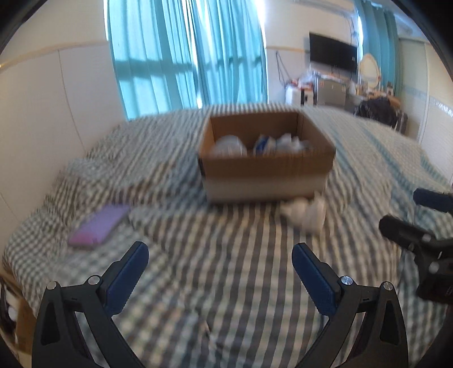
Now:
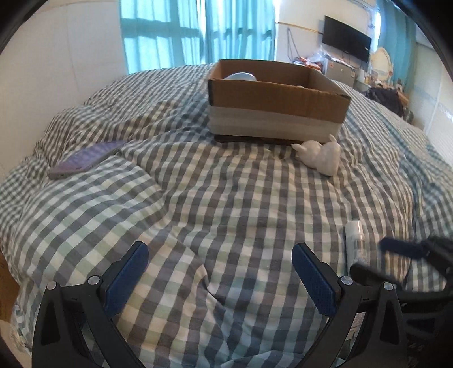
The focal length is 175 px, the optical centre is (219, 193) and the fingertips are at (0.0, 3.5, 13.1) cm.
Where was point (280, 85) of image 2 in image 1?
[264, 158]
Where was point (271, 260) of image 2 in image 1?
[256, 316]
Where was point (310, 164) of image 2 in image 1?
[297, 223]
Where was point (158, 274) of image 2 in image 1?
[173, 332]
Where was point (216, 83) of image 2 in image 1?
[205, 161]
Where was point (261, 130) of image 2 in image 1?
[251, 194]
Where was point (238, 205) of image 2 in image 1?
[231, 273]
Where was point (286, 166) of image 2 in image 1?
[274, 231]
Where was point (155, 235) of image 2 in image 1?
[167, 304]
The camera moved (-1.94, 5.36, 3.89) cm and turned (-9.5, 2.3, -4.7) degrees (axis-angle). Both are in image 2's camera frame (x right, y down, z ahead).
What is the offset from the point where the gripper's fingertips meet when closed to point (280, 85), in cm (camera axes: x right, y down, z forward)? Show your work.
Match in image 1: (264, 158)
Lens distortion: too large to triangulate
Depth ≈ 18.2 cm
Right of the camera ≈ 7.7 cm
Down from the camera ≈ -13.8 cm
From the fingertips = (right, down, depth) − fingertips = (7.7, -13.8, 18.2) − (0.0, 3.5, 13.1) = (7.7, -17.3, 5.1) cm
Between the fingers? no
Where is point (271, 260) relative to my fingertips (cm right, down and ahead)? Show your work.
Match in image 1: (256, 316)
Lens distortion: too large to triangulate
Depth ≈ 13.8 cm
Right of the camera ≈ 4.4 cm
Down from the camera ≈ 5.7 cm
From the fingertips = (right, down, depth) − fingertips = (4.4, 5.7, 13.8) − (0.0, 3.5, 13.1) = (4.4, 2.2, 0.7) cm
Between the fingers? no
